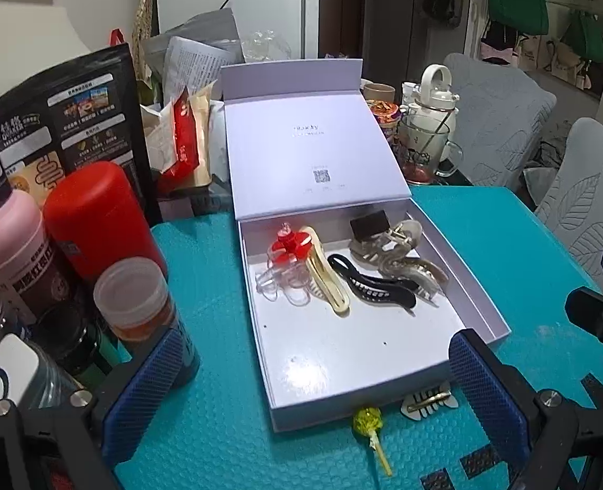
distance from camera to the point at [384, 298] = 342 millimetres
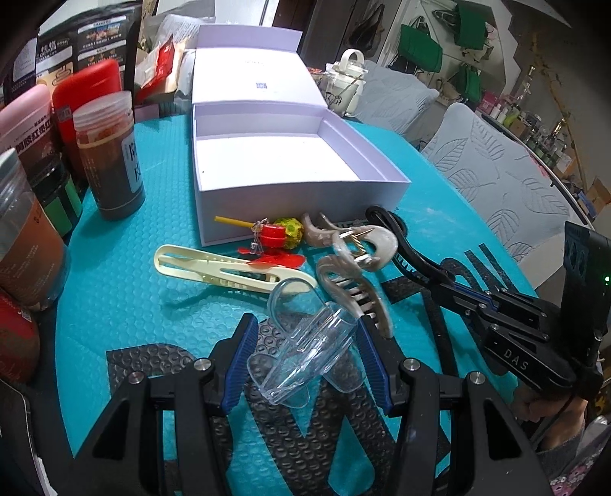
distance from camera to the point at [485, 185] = 435 millimetres
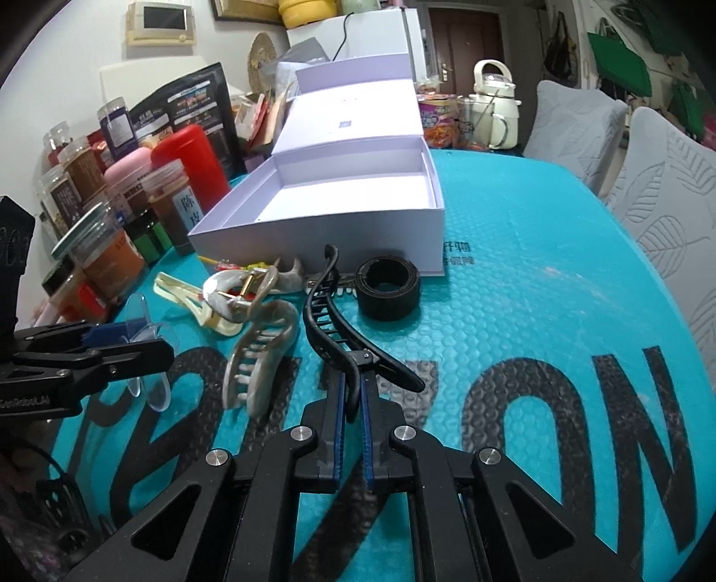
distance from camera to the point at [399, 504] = 106 millimetres
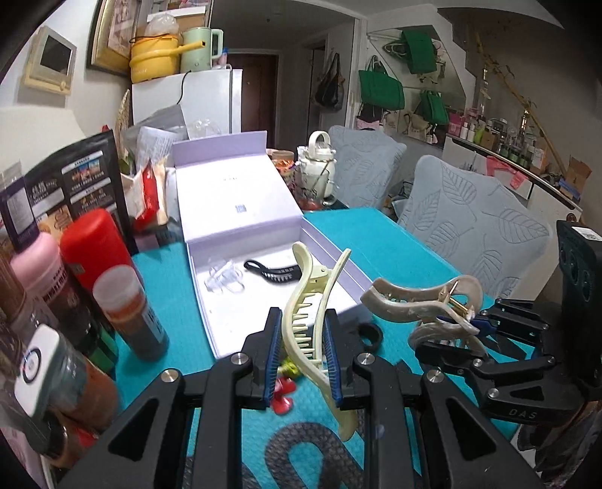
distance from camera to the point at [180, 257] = 393 millimetres
